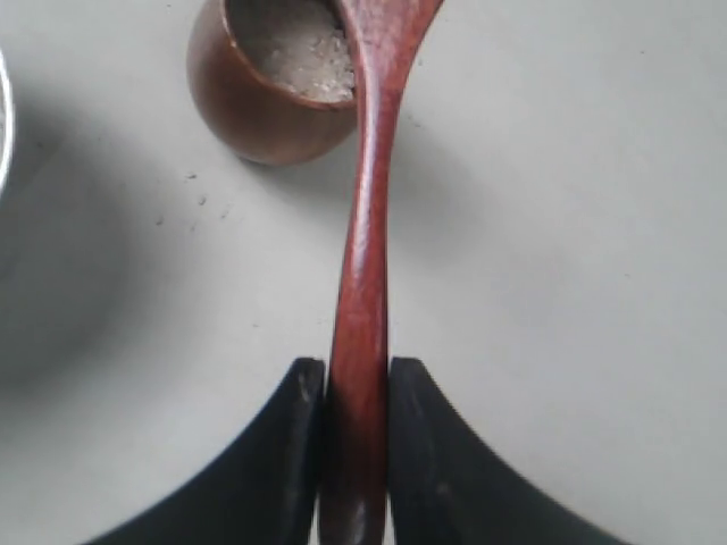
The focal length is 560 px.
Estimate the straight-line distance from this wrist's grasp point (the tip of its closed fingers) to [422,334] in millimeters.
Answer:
169

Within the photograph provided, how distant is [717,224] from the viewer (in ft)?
1.235

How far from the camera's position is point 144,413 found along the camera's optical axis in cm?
23.3

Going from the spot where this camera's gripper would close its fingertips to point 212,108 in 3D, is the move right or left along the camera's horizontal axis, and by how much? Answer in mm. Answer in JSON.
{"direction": "left", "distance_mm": 56}

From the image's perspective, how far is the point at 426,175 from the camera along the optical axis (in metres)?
0.295

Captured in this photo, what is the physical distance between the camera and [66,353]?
0.225 metres

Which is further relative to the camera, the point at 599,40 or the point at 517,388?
the point at 599,40

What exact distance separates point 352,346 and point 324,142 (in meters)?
0.125

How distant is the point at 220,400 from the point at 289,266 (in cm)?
6.6

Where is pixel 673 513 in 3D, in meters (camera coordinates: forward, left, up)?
(0.340, -0.187, -0.159)

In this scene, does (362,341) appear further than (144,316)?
No

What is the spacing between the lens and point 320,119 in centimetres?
19.6

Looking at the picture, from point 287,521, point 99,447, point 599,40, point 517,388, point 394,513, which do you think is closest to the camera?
point 287,521

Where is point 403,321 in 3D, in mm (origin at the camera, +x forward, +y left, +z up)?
(282, -21, -37)

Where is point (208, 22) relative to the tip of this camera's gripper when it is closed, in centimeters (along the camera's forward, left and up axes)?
(7.2, 5.2, 10.9)

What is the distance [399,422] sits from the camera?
0.319 feet

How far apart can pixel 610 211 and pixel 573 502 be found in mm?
169

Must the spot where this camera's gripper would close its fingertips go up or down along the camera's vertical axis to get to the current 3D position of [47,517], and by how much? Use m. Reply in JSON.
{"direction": "down", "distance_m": 0.071}

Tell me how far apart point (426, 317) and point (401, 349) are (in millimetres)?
21

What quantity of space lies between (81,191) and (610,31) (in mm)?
318

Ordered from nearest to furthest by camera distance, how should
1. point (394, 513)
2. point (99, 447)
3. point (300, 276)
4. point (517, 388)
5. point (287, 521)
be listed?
1. point (287, 521)
2. point (394, 513)
3. point (99, 447)
4. point (300, 276)
5. point (517, 388)

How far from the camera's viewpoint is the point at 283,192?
0.264 m

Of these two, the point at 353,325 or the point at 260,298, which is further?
the point at 260,298

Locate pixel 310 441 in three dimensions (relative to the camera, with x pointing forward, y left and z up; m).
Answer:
(0.088, 0.008, -0.030)

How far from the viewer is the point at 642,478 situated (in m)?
0.333

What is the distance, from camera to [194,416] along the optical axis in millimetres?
241

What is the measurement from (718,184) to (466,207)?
0.200 meters
